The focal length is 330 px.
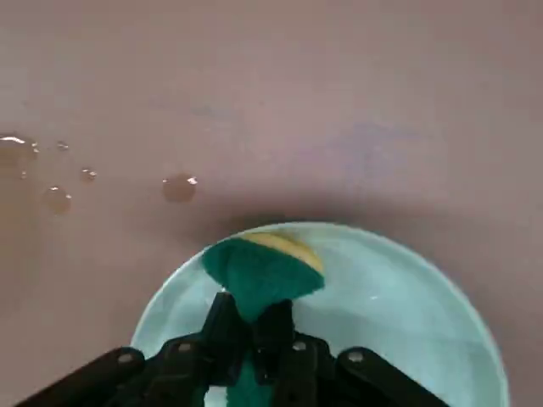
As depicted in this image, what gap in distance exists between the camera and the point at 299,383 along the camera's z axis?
0.083 m

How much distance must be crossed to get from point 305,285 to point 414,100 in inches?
4.03

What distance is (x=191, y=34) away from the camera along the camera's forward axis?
167 millimetres

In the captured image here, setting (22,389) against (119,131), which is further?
(22,389)

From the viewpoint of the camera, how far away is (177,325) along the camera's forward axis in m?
0.175

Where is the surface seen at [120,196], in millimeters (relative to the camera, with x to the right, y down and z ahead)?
(-84, -6, 179)

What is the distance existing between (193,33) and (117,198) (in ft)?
0.317

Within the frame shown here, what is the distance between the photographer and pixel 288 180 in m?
0.168

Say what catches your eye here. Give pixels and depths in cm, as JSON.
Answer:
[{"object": "pale green IKEA plate", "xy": [407, 314], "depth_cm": 16.2}, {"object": "sponge", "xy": [259, 275], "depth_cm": 13.3}]

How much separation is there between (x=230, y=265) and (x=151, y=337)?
7.2 centimetres

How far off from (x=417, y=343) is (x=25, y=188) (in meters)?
0.229

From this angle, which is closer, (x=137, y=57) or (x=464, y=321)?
(x=464, y=321)

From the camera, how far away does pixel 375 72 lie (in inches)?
6.23

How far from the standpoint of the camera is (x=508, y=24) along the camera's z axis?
15.0 cm

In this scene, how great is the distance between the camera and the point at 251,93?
0.545 ft

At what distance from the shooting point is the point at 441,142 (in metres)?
0.158

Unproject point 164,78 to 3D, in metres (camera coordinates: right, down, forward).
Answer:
(-0.058, -0.067, 0.171)

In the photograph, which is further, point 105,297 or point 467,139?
point 105,297
